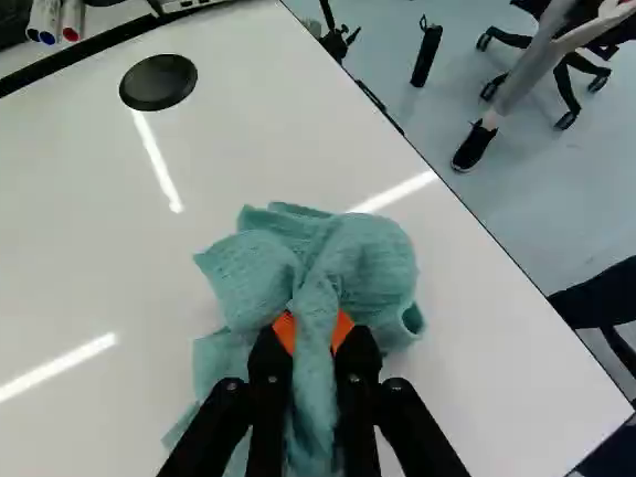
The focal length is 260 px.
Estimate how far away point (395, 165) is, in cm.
25.8
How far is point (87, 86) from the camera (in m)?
0.302
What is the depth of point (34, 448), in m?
0.184
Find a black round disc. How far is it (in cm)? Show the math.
Position in the image: (162, 78)
Edges: (121, 94), (195, 70)
Apparent span = √((195 - 121)² + (94 - 70)²) = 78 px
True span ≈ 8.8 cm
Depth = focal length × true span / apparent span = 260 × 8.8 / 78 = 29.3 cm
